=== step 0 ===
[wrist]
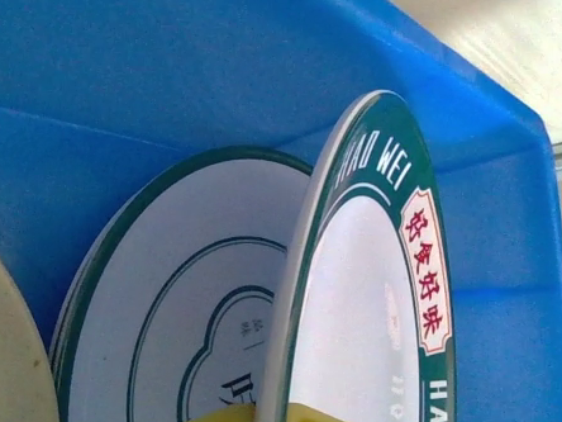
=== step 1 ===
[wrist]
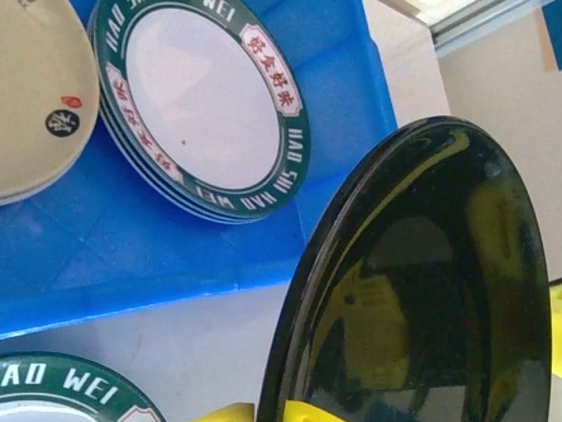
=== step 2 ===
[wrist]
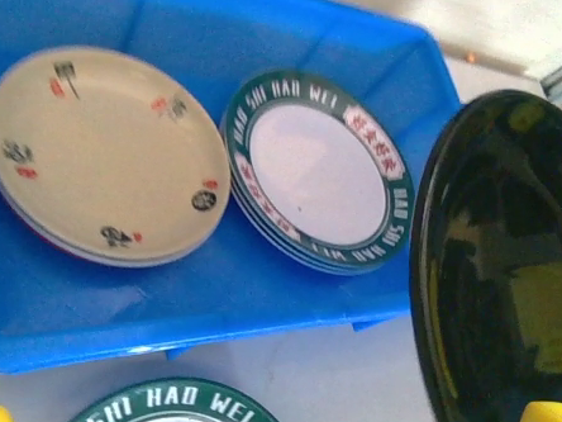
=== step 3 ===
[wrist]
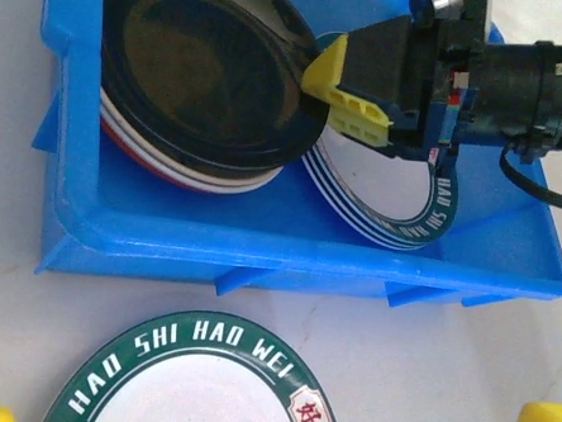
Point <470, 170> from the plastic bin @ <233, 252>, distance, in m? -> 0.313
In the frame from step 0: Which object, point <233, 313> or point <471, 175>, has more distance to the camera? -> point <471, 175>
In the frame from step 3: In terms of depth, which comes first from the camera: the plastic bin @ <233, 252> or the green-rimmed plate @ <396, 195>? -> plastic bin
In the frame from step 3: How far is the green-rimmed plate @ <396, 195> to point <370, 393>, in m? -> 0.152
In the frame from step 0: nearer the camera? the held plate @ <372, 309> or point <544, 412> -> held plate @ <372, 309>
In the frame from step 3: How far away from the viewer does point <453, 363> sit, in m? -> 0.411
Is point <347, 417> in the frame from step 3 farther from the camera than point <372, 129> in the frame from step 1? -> nope
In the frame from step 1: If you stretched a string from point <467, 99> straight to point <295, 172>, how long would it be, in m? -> 0.529
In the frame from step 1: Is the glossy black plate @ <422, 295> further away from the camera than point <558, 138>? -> nope
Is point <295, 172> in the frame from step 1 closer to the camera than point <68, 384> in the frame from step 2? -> nope
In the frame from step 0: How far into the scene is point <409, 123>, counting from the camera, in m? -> 0.153
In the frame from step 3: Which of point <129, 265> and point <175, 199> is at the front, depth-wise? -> point <129, 265>
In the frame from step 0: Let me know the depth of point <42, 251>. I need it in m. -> 0.144
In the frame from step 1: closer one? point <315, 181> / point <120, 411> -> point <120, 411>
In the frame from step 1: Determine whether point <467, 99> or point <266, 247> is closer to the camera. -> point <266, 247>
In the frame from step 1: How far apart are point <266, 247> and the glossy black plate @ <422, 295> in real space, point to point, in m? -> 0.217
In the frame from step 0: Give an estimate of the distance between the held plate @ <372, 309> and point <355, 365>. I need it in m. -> 0.020
